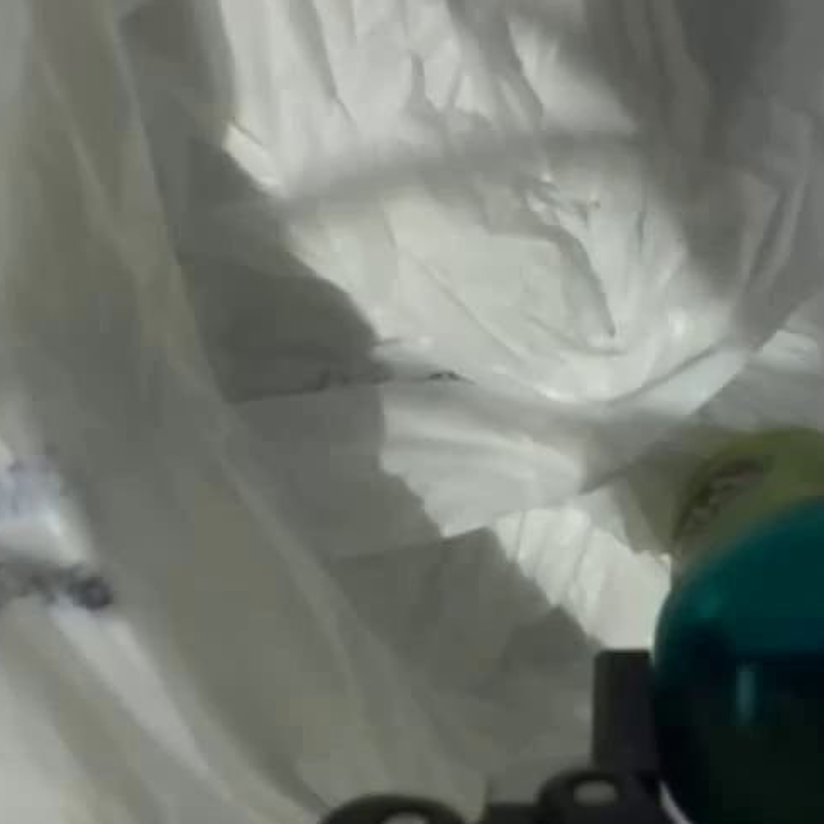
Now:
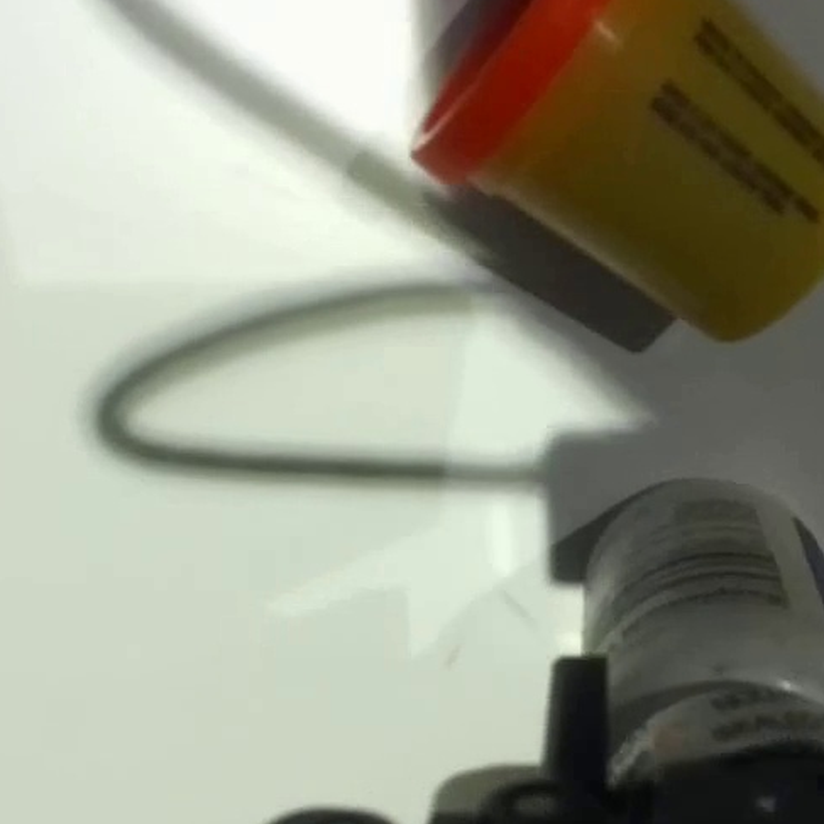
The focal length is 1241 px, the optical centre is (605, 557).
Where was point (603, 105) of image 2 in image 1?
out of view
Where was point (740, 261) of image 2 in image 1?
out of view
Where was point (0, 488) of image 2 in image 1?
out of view
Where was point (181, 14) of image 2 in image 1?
out of view
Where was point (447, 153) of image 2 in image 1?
out of view
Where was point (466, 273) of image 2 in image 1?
out of view
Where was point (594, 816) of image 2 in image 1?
on the gripper
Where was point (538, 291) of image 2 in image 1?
out of view
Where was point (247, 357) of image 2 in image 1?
out of view
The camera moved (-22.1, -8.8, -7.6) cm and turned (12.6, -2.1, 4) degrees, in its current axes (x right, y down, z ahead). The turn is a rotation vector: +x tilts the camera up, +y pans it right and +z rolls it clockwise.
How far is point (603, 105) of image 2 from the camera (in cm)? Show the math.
In image 1: out of view, so can't triangulate
Depth by eye ≈ 16.1 cm
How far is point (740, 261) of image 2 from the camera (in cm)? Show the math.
In image 1: out of view, so can't triangulate
Depth by eye ≈ 17.7 cm
